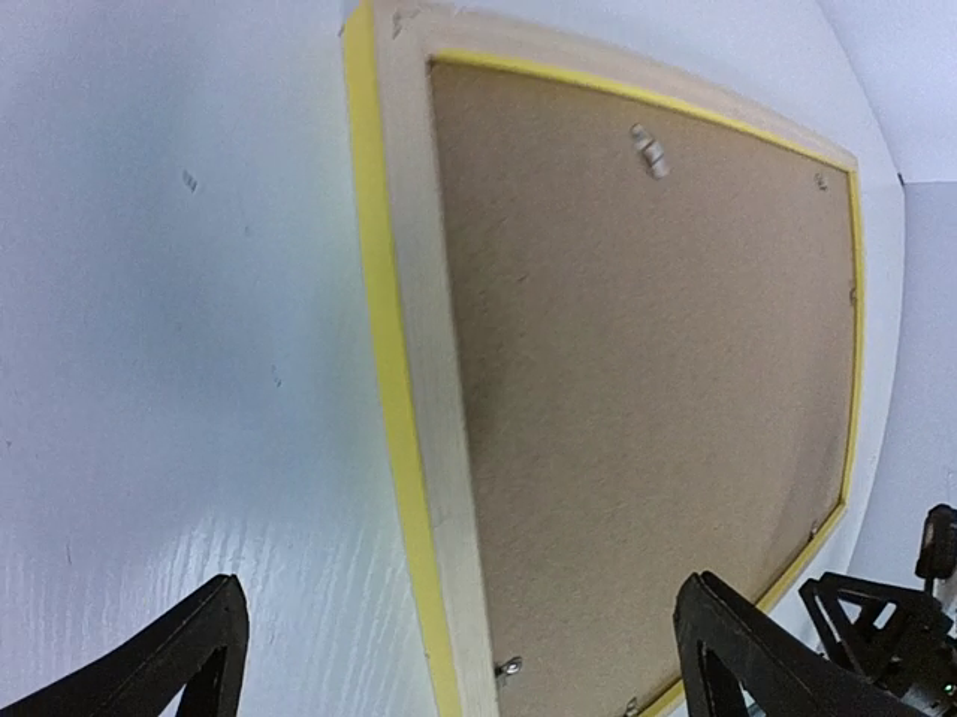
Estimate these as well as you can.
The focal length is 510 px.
Operator: Tell me if the brown backing board at (643, 389) is further right than the fingers.
Robot: yes
Operator: Estimate how much forward motion is left before the fingertips come level with the brown backing board at (643, 389).
Robot: about 11.4 cm
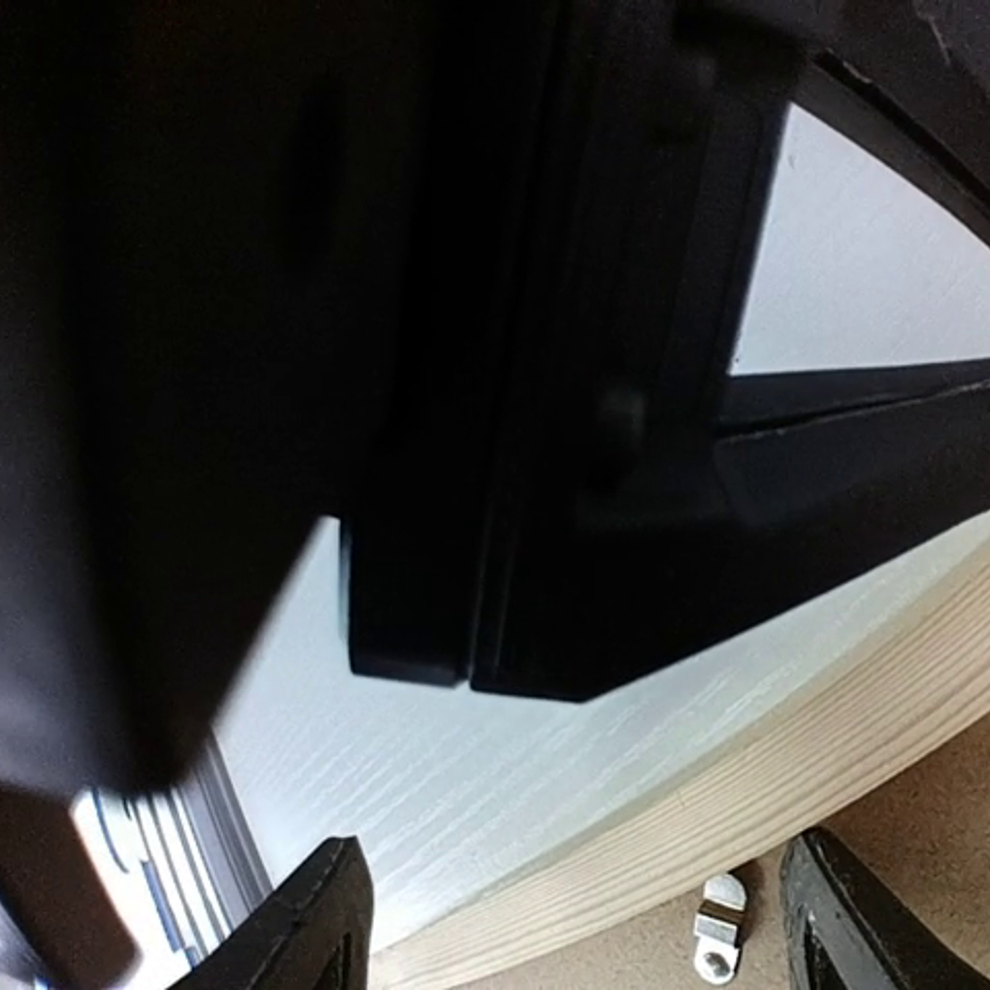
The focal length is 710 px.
Operator: Tell me if the small metal clip at (718, 935) is further right than the fingers.
Robot: yes
